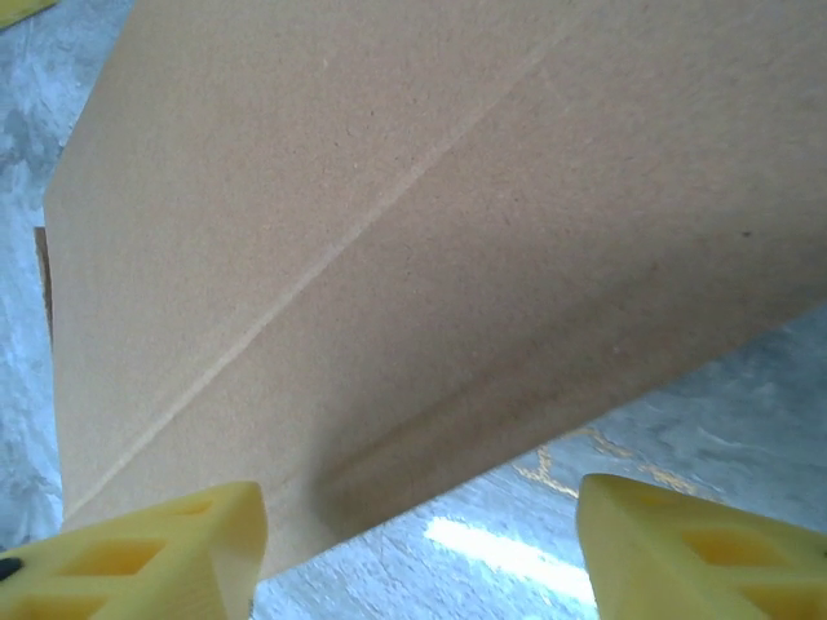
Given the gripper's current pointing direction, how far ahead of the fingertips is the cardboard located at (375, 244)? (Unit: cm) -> roughly 2.9 cm
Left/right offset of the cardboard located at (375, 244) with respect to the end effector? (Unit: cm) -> left: 0.9 cm
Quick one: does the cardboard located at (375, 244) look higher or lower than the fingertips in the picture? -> higher
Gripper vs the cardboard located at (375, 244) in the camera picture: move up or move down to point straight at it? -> up
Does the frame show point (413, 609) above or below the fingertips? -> below
